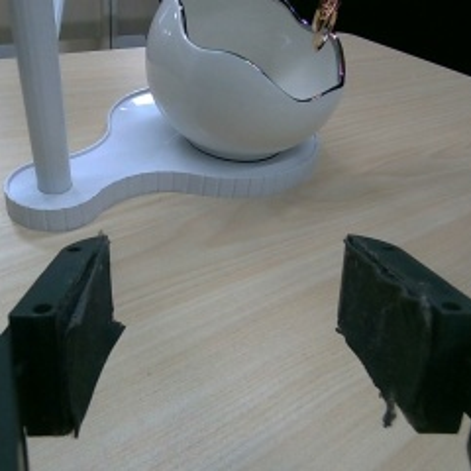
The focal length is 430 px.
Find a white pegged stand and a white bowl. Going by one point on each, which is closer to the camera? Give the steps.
White pegged stand: pixel (144, 161), depth ≈ 28.7 cm
White bowl: pixel (244, 83), depth ≈ 23.7 cm
Comparison: 23.7 < 28.7
Closer to the camera: white bowl
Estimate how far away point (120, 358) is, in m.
0.182
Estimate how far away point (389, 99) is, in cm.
47.5
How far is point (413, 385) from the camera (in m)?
0.074
